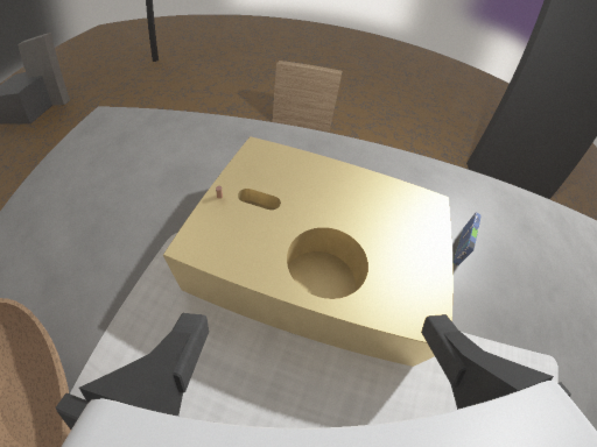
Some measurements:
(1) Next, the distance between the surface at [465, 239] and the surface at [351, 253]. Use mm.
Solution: 135
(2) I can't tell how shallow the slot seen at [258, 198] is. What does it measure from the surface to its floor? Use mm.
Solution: 13
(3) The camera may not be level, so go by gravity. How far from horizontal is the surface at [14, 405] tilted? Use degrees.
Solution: 0
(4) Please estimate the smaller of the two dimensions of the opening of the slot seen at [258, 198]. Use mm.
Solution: 14
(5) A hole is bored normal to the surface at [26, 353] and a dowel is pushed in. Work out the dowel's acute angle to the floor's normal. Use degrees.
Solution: 32
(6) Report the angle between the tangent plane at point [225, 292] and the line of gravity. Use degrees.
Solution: 0
